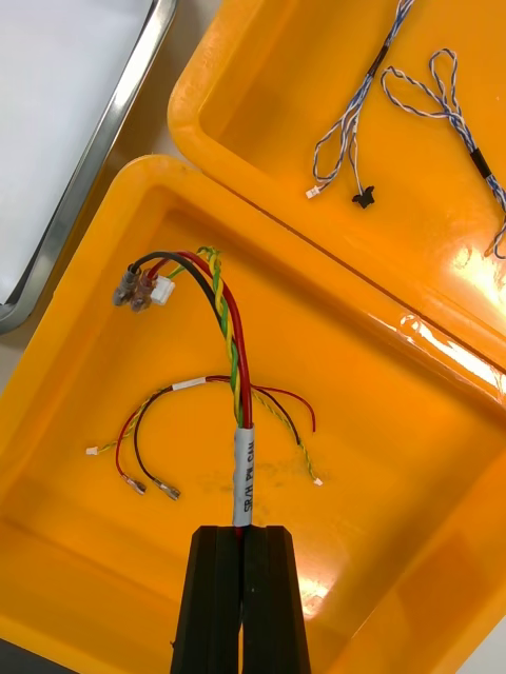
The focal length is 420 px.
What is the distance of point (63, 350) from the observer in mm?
229

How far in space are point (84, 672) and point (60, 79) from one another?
0.377 meters

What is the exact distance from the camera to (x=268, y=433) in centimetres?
30.5

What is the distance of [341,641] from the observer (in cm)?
34.7

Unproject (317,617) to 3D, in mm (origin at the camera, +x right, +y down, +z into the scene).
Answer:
(61, 234, 342)

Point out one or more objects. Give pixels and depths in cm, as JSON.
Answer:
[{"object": "bin", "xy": [401, 474], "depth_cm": 31.6}]

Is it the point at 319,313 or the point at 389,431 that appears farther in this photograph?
the point at 389,431

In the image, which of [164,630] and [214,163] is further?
[164,630]

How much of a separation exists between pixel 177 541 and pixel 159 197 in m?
0.256

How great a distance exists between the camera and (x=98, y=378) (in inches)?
11.57

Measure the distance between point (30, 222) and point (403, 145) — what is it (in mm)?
247

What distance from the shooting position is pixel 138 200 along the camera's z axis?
0.682 ft

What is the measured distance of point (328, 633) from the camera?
0.345m

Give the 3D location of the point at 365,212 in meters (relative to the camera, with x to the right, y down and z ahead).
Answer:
(0.080, -0.082, 0.274)

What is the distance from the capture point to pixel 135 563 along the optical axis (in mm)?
326

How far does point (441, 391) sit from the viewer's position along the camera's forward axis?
0.994ft

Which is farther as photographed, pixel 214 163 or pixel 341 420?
pixel 341 420

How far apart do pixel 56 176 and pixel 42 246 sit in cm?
4.7
